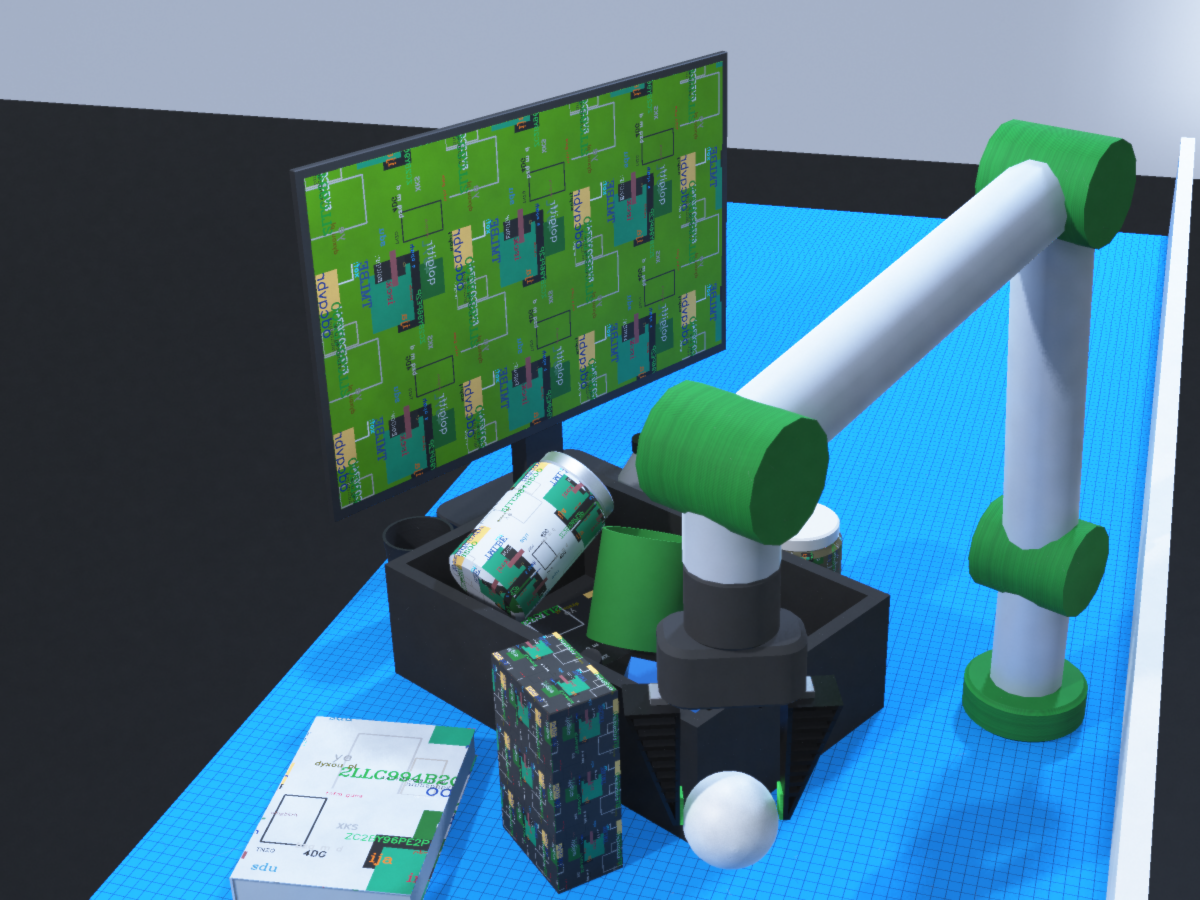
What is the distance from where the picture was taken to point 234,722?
2.94 meters

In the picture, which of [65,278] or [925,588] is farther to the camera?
[65,278]

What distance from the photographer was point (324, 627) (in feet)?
10.54

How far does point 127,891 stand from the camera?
4.329 feet

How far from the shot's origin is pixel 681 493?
1022mm

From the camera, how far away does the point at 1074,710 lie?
1452mm

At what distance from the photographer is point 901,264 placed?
3.730 ft

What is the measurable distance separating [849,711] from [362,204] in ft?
2.11

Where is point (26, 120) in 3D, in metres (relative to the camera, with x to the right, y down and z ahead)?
(-2.295, -1.319, 6.637)

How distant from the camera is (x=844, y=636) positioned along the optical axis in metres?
1.42

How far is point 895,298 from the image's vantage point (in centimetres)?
110.6

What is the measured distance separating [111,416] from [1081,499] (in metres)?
2.86

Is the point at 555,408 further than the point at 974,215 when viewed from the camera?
Yes

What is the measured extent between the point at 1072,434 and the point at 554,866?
538 mm

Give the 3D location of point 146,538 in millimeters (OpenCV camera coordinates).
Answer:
(-971, 189, 3550)

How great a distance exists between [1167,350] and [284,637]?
6.213 feet

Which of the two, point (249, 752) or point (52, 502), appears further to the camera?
point (52, 502)
